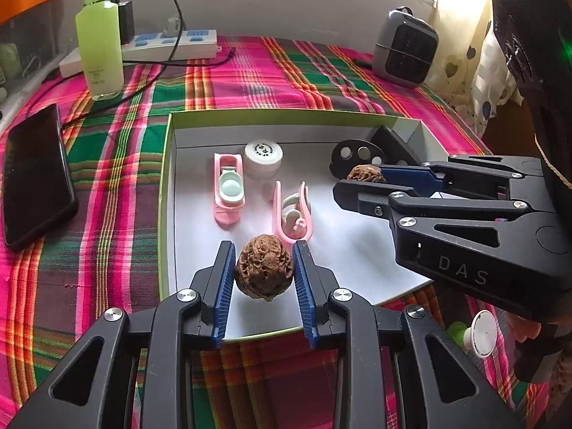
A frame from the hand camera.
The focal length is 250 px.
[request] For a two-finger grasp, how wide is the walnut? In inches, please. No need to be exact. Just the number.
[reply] 1
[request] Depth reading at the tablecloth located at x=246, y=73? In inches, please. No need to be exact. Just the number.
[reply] 11
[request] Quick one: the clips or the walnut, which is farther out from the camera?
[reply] clips
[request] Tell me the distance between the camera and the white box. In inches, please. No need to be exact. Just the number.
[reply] 6
